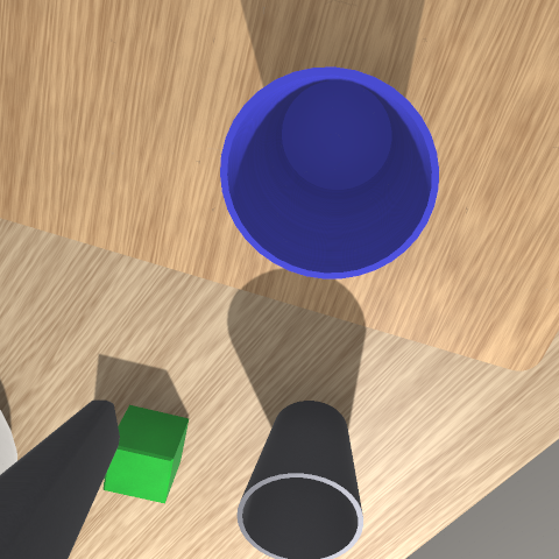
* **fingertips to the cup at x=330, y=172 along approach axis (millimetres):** 220
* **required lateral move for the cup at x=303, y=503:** left
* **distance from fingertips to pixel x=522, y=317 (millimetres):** 266
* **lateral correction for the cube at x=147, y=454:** left
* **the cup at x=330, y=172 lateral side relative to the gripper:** left
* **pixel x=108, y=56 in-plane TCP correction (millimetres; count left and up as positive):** (+121, +51)
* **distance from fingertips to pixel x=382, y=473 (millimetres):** 324
